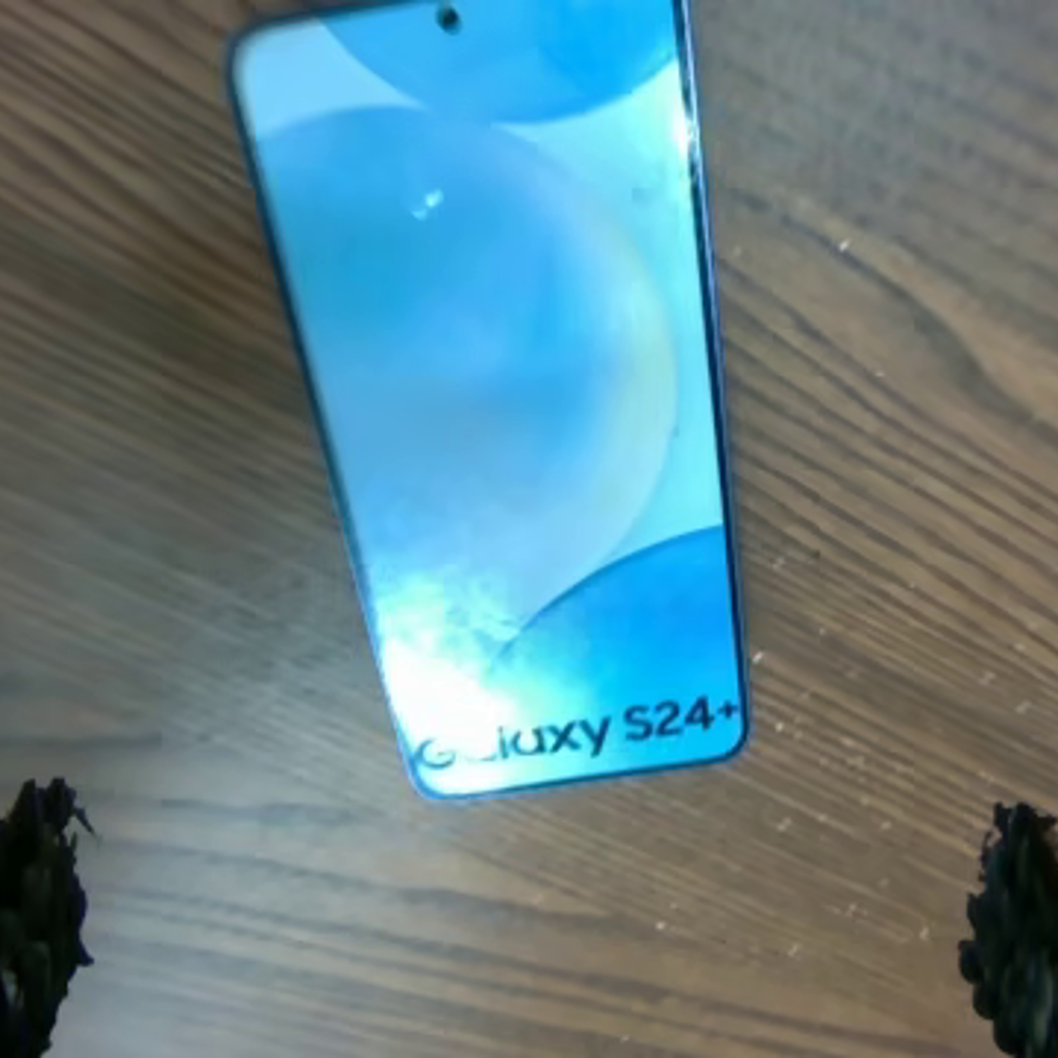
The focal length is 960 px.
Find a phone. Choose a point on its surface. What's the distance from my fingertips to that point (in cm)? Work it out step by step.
Where the fingertips would meet: at (530, 868), depth ≈ 9.5 cm
Phone: at (468, 130), depth ≈ 15.9 cm
Forward = object depth − fingertip depth = 15.9 − 9.5 = 6.4 cm
Right of the fingertips ≈ -1.1 cm
Down from the fingertips ≈ -10.0 cm
Straight-line distance = √(forward² + right² + down²) = √(6.4² + (-1.1)² + (-10.0)²) = 11.9 cm
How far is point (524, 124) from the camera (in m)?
0.159
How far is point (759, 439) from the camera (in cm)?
19.1
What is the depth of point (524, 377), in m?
0.176
